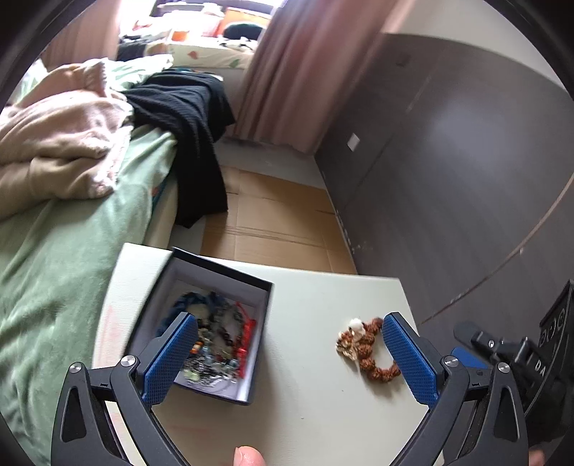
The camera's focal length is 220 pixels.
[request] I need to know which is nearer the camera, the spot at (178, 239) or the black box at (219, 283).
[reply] The nearer one is the black box at (219, 283).
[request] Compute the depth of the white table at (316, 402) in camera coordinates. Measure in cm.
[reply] The white table at (316, 402) sits about 19.5 centimeters away.
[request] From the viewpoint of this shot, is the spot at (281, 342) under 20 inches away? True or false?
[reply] true
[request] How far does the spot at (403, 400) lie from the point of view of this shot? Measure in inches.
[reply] Estimated at 8.6 inches.
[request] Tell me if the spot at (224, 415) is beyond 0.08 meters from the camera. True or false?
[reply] true
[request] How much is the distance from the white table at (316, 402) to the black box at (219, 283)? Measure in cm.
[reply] Estimated: 16.5 centimeters.
